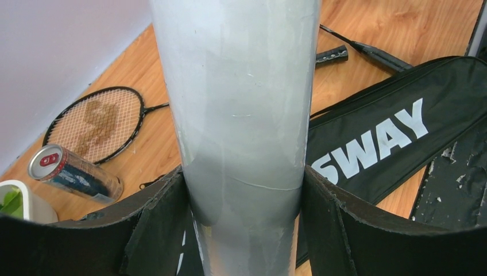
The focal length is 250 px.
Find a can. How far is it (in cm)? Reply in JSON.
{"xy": [58, 168], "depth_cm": 32.4}
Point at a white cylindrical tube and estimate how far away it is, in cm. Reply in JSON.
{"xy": [237, 44], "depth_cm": 7.4}
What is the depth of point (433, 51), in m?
0.43
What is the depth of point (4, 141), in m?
0.53
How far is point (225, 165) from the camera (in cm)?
9.7
